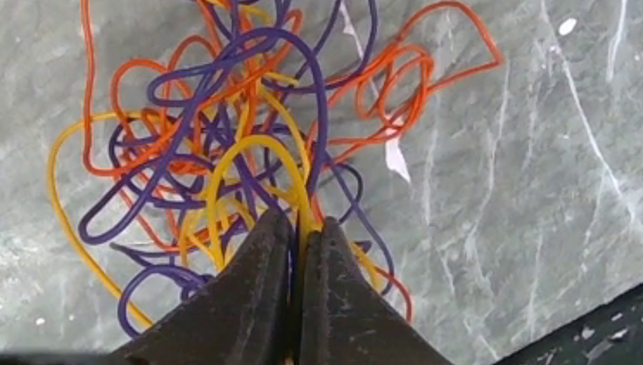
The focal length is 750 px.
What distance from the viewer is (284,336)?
9.6 centimetres

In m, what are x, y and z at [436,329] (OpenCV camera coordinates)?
(0.050, 0.064, 0.329)

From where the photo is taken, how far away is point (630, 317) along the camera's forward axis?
1.167 ft

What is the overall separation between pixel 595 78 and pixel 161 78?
178mm

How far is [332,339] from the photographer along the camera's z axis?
86 mm

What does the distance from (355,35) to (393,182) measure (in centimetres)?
6.2

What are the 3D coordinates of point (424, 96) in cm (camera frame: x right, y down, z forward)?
(4.0, -3.4, 29.0)

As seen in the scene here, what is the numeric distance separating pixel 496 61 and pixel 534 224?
0.076 meters

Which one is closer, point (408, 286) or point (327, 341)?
point (327, 341)

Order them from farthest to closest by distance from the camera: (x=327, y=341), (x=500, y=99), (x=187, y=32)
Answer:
1. (x=500, y=99)
2. (x=187, y=32)
3. (x=327, y=341)

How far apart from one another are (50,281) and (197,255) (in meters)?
0.054

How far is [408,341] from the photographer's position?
86 millimetres

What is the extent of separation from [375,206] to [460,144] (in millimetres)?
43

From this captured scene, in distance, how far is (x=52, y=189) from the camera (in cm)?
26.6

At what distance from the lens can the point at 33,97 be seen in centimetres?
25.4

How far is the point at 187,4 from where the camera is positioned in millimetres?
256

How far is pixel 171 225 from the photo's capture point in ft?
0.916

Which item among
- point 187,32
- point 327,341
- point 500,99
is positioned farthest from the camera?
point 500,99

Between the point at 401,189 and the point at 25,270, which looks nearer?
the point at 25,270

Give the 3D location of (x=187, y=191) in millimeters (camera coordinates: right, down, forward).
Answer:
(-46, 3, 257)

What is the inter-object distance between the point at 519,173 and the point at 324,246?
21.0cm

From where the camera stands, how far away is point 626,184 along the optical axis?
33.1cm

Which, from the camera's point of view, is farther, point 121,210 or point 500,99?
point 500,99
